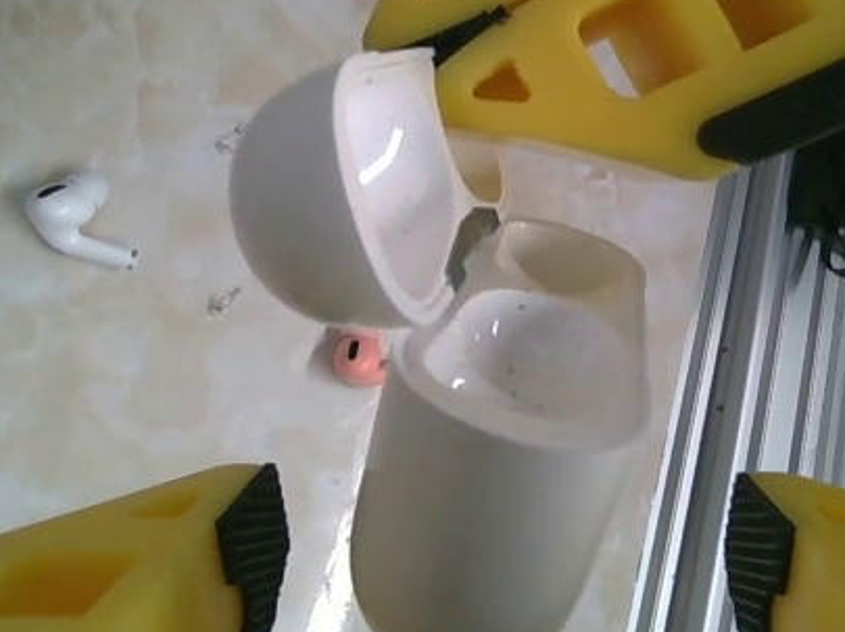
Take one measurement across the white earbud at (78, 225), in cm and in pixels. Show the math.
Actual size ≈ 2.5 cm
Edges: (58, 181), (94, 261)
Size in pixels = sqrt((94 - 58)^2 + (261 - 181)^2) = 88 px
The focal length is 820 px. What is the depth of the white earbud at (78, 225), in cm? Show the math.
Depth = focal length * actual size / size in pixels = 820 * 2.5 / 88 = 23.3 cm
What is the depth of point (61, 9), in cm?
24.5
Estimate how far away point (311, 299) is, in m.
0.061
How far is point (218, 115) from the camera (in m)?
0.267
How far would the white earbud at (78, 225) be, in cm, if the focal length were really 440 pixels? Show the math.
Depth = focal length * actual size / size in pixels = 440 * 2.5 / 88 = 12.5 cm
